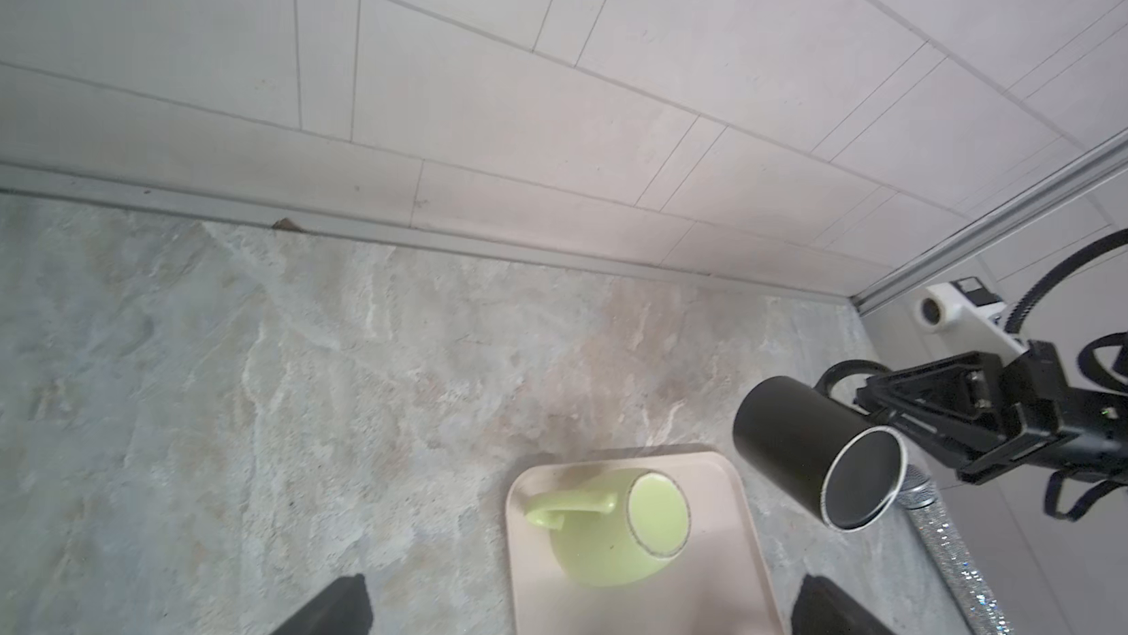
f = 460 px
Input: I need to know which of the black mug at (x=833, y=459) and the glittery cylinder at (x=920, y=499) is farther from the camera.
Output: glittery cylinder
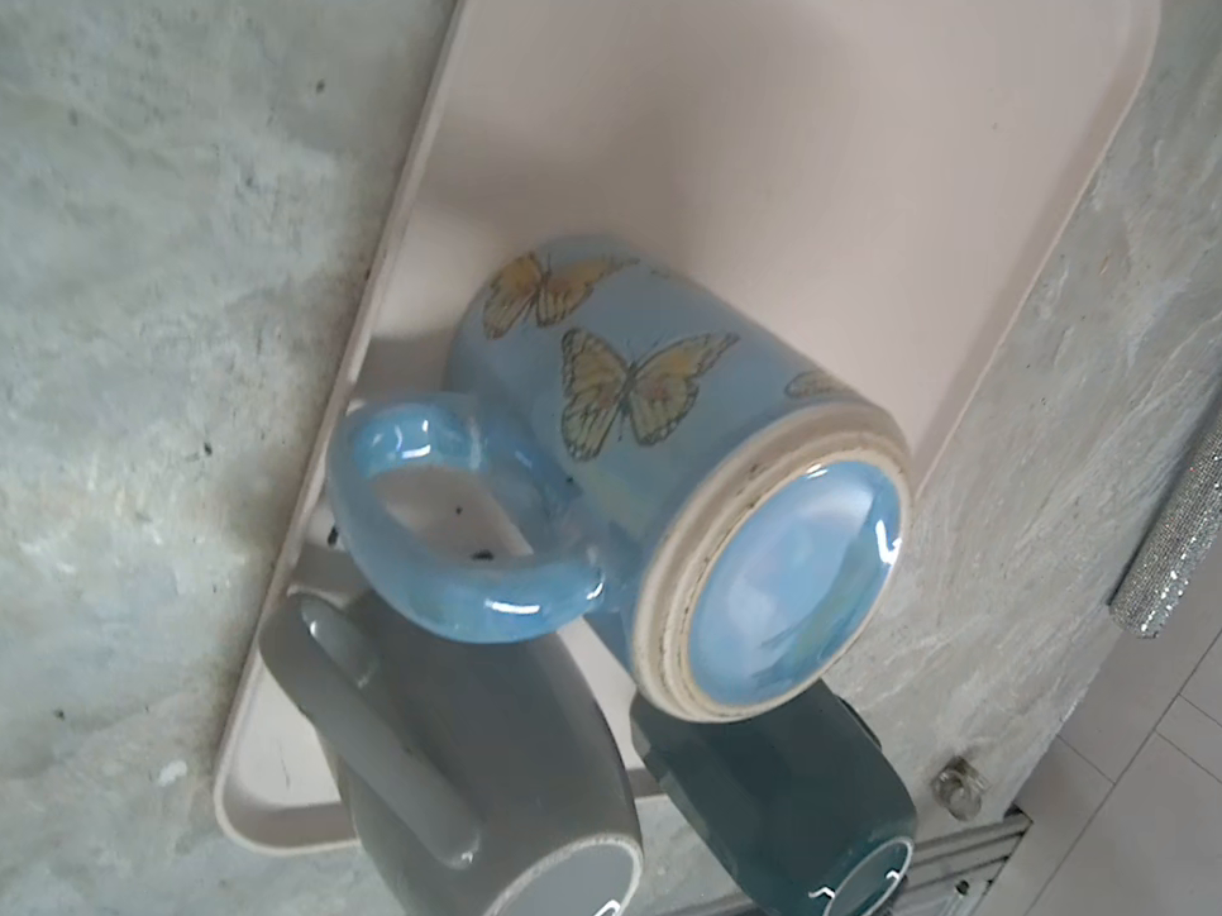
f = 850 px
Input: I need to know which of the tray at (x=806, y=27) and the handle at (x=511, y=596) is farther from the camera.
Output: tray
